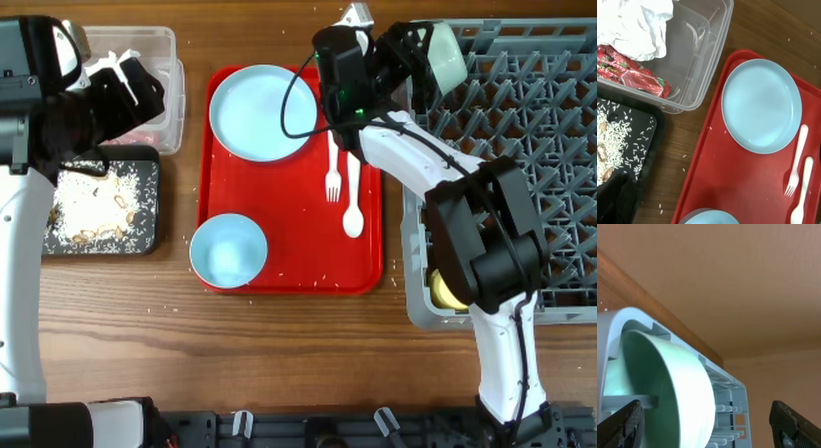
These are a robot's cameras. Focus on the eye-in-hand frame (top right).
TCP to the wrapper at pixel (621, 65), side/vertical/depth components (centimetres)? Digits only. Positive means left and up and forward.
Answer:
[16.9, 0.3, 23.1]
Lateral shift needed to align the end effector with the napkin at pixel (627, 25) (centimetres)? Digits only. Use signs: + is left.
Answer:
14.9
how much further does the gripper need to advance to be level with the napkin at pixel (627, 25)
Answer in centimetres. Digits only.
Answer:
23.7
